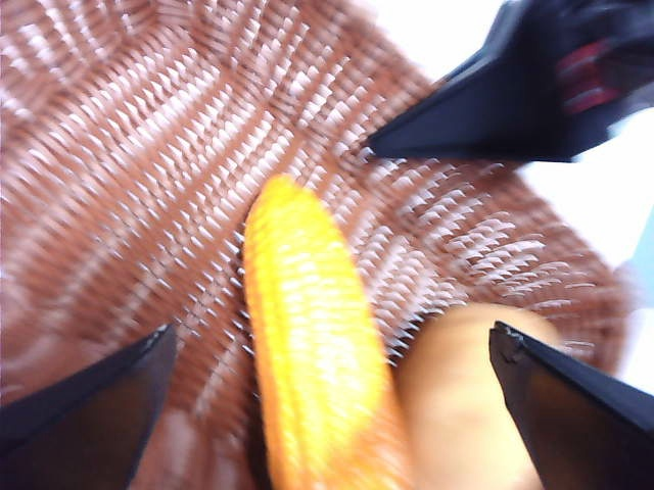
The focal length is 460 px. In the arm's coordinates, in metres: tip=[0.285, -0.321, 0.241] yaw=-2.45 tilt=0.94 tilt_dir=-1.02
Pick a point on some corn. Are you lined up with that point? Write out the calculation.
Corn: at (332, 423)
Going straight down, the gripper lands at: (309, 389)
Offset right in the picture: about 0.009 m
Offset up in the picture: about -0.011 m
Picture right, in the arm's axes = (cos(yaw), sin(yaw)) = (cos(-2.45), sin(-2.45)) = (-0.770, -0.638)
Picture up, in the arm's axes = (-sin(yaw), cos(yaw)) = (0.638, -0.770)
Move = offset right * picture right + offset up * picture up = 0.009 * (-0.770, -0.638) + (-0.011) * (0.638, -0.770) = (-0.014, 0.003) m
Target = tip + move = (0.285, -0.321) + (-0.014, 0.003) = (0.271, -0.318) m
Length of the move = sqrt((-0.014)^2 + 0.003^2) = 0.014 m
Lined up (within 0.02 m)? 0.014 < 0.02, so yes
